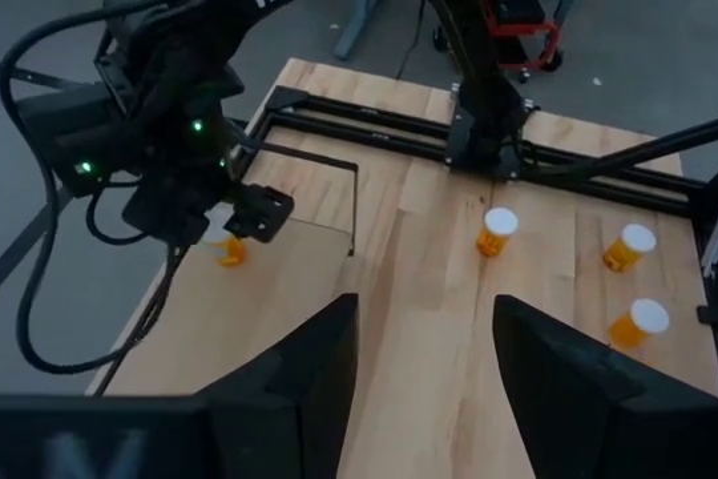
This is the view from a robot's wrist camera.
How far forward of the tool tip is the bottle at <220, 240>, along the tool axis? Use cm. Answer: 35.6
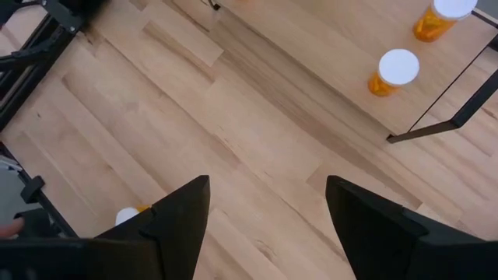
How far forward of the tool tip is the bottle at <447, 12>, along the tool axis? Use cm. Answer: 24.1
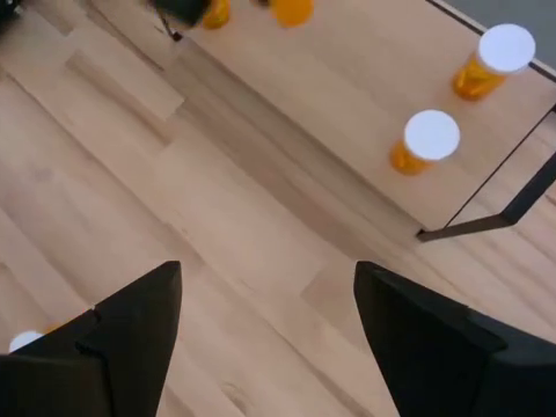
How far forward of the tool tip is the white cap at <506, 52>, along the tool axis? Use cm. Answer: 25.6
